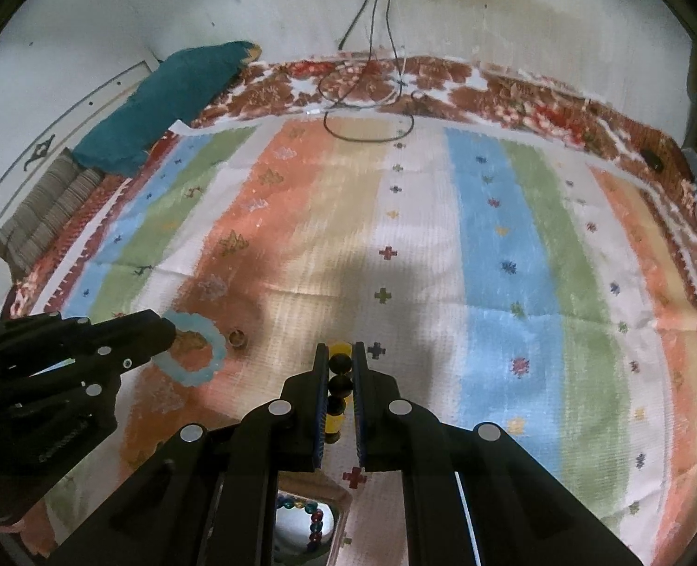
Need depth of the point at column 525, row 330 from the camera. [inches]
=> Estimated at 10 inches.
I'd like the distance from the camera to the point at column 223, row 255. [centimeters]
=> Estimated at 33 centimeters.
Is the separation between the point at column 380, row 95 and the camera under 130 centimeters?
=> yes
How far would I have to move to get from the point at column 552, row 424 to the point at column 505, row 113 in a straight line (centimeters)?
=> Straight line: 65 centimeters.
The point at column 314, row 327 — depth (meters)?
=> Close to 0.27 meters.
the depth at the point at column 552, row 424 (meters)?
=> Roughly 0.19 meters from the viewpoint.
